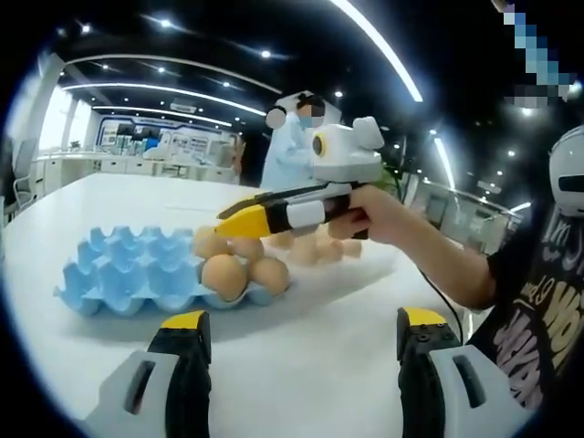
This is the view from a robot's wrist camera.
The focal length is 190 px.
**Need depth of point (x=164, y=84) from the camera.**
~296 centimetres.

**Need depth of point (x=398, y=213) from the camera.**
~21 centimetres.

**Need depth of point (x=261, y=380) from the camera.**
~10 centimetres.

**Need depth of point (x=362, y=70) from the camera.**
~237 centimetres.

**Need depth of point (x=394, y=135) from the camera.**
~374 centimetres.

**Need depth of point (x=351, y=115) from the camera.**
~375 centimetres.

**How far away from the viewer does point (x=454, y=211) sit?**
~414 centimetres.

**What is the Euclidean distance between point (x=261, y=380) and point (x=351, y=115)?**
~460 centimetres.

